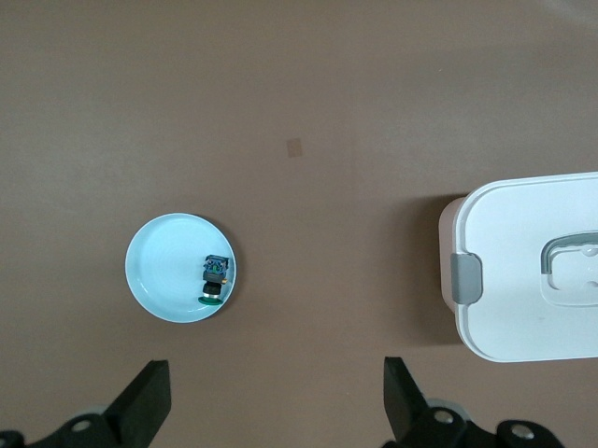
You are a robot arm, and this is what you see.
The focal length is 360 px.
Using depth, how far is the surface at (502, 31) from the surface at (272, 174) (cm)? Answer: Somewhere around 42.9 cm.
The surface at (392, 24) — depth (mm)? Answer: I'd say 569 mm.
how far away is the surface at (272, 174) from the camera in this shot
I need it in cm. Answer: Around 59.6 cm.
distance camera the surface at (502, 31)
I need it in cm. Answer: About 56.8 cm from the camera.
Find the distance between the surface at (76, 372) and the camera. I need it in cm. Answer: It's roughly 63.7 cm from the lens.
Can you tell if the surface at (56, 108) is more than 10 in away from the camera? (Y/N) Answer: Y
